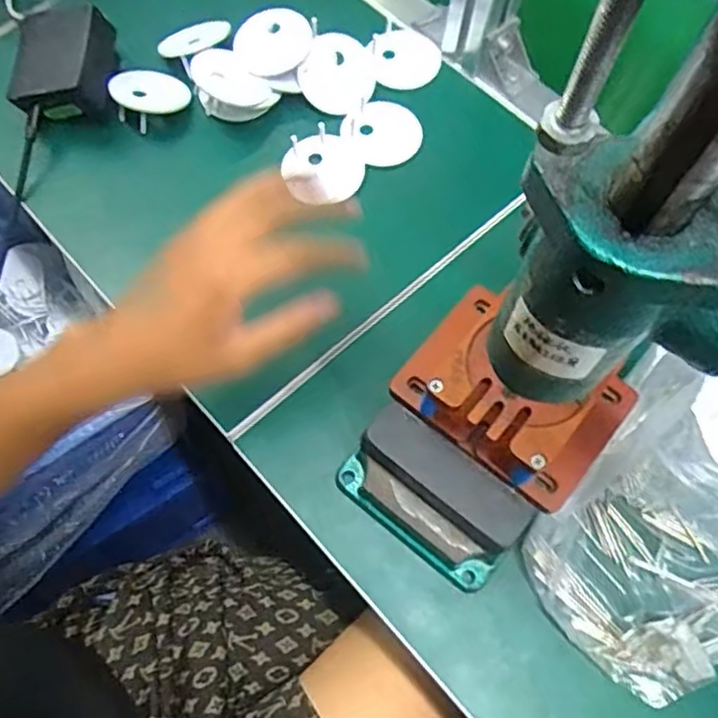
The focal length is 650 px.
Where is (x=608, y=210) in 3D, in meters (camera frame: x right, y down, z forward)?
(0.065, -0.039, 0.176)

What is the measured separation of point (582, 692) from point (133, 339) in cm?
31.8

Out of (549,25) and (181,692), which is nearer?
(181,692)

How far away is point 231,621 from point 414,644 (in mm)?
195

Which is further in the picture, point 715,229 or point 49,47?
point 49,47

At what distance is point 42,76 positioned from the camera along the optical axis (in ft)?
1.565

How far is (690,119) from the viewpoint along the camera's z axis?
0.474 feet

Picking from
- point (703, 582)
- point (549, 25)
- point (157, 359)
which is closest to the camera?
point (157, 359)

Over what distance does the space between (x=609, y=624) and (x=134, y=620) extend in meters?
0.344

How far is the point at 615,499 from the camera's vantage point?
1.342 ft

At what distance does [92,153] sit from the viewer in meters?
0.514

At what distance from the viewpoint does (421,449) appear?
366 millimetres

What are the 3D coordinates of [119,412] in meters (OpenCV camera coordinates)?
(-0.223, 0.050, 0.594)

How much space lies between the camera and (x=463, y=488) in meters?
0.363

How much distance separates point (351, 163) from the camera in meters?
0.504

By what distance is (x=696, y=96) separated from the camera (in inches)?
5.54

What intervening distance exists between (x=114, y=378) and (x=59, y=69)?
0.266m

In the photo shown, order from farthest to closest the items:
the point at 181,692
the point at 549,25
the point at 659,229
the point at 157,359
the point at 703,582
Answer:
the point at 549,25 → the point at 181,692 → the point at 703,582 → the point at 157,359 → the point at 659,229

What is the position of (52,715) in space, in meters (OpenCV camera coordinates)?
(-0.173, 0.201, 0.353)

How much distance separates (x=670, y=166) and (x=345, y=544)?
12.20 inches

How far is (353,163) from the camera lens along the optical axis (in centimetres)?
50.4

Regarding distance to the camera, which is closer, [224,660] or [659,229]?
[659,229]

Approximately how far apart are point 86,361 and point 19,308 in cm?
59.4
